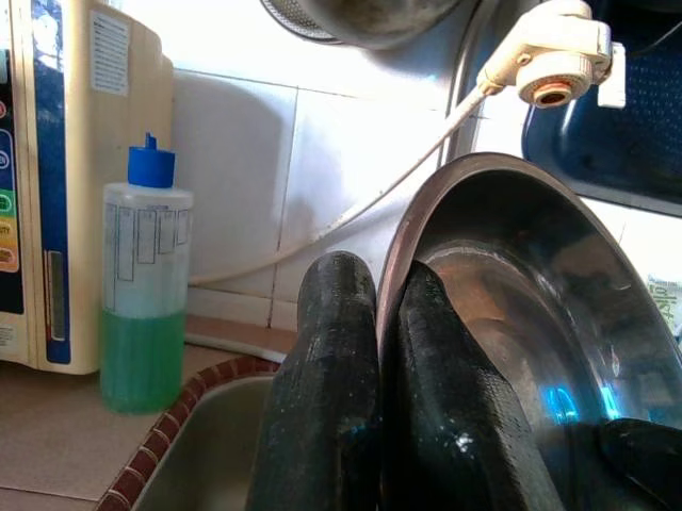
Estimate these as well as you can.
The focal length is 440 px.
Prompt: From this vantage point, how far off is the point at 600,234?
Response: The camera is 18.5 cm from the point at 600,234.

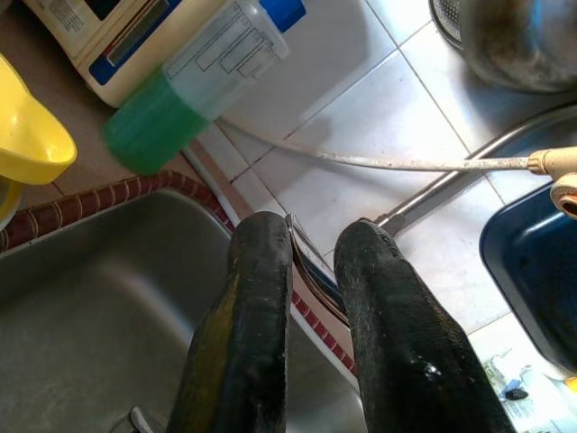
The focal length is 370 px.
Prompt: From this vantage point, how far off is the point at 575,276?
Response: The camera is 43.6 cm from the point at 575,276.

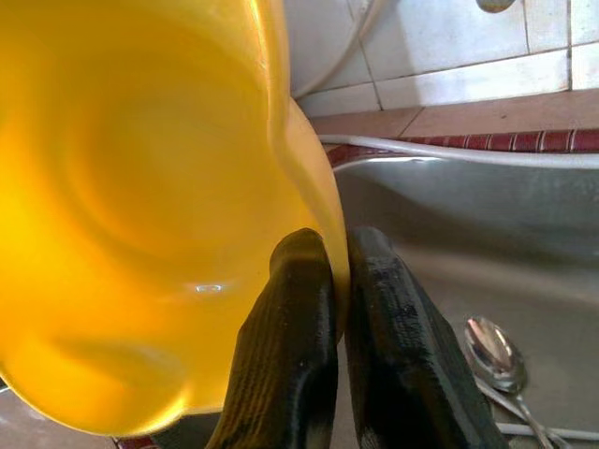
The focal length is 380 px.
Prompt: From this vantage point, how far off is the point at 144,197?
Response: The camera is 13.2 cm from the point at 144,197.

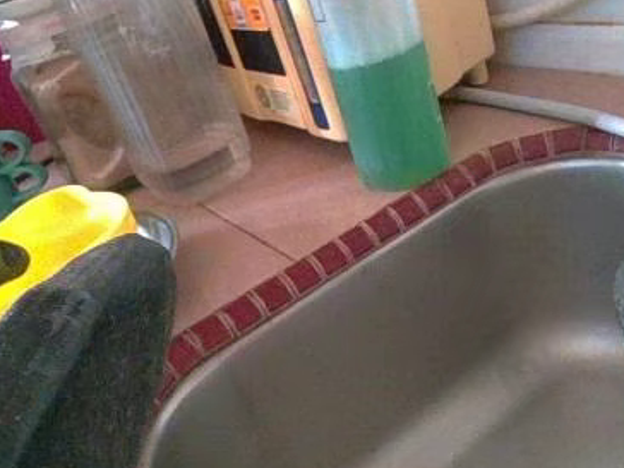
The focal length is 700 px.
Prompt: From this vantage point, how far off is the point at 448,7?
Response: The camera is 46.3 cm from the point at 448,7.

